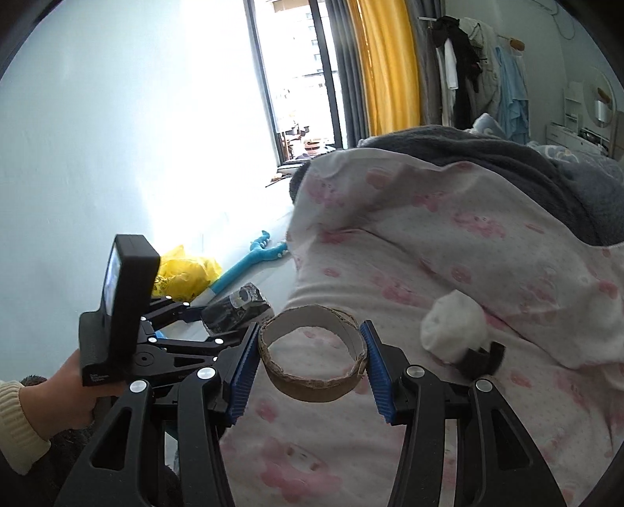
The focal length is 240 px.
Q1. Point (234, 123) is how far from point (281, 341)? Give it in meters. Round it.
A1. 1.8

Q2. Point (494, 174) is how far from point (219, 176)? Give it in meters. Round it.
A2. 1.5

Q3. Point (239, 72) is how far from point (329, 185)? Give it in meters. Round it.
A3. 1.9

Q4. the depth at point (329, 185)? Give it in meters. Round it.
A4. 0.4

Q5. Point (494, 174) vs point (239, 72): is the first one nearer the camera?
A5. yes

